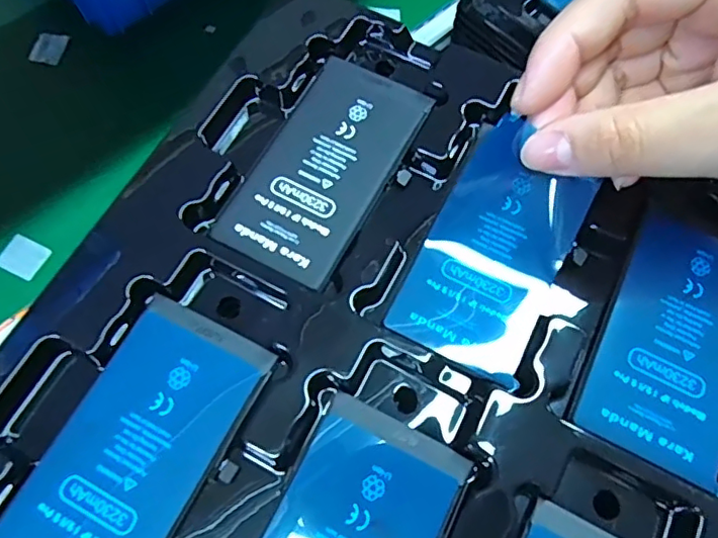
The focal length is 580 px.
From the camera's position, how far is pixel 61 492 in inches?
6.26

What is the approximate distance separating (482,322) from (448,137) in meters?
0.066

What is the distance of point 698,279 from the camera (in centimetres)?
18.7

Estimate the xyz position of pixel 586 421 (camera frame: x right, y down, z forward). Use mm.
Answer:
(66, 44, 170)

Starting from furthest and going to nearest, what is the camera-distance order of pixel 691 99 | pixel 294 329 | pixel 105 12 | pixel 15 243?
pixel 105 12
pixel 15 243
pixel 294 329
pixel 691 99

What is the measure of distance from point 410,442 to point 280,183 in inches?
3.71

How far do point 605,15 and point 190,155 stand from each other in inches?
5.26

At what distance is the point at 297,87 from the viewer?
215 millimetres

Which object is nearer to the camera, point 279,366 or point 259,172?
point 279,366

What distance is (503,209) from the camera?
0.643 ft

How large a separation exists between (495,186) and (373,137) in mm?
46

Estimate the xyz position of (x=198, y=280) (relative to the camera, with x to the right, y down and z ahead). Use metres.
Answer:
(-0.052, 0.004, 0.189)

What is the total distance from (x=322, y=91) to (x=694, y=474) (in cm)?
17.1

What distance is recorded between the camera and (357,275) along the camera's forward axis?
0.182m

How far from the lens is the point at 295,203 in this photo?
0.195 m

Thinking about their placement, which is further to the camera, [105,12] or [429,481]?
[105,12]

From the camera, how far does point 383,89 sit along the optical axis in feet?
0.704

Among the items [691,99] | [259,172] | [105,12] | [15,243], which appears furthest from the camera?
[105,12]

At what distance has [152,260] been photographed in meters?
0.180

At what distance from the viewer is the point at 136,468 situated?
16.2 cm

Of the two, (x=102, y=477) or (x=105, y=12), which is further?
(x=105, y=12)

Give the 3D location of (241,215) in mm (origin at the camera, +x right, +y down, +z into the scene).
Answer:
(-39, -18, 193)

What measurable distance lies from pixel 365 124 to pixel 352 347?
0.083 m
